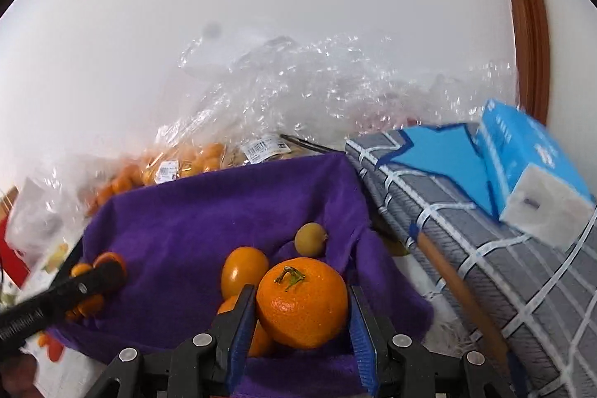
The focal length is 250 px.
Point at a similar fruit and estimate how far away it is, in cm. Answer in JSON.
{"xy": [300, 295], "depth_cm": 9.9}
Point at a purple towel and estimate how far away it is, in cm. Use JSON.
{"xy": [174, 234], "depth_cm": 25.0}
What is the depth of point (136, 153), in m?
0.42
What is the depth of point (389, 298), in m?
0.13
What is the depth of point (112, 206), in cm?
28.5
